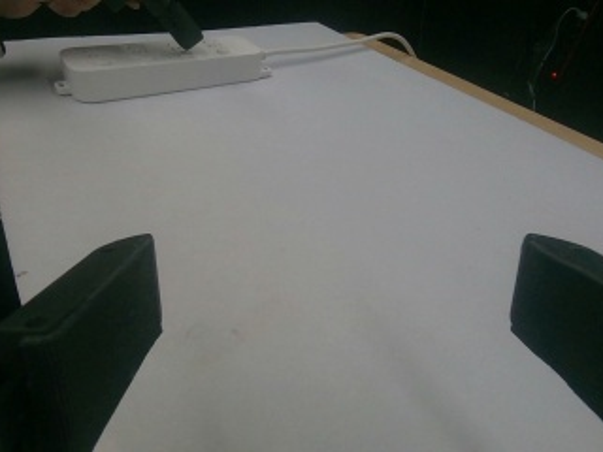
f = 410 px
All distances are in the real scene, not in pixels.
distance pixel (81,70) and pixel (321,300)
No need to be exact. about 31cm
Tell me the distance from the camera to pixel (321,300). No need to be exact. about 23cm
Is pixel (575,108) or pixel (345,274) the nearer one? pixel (345,274)
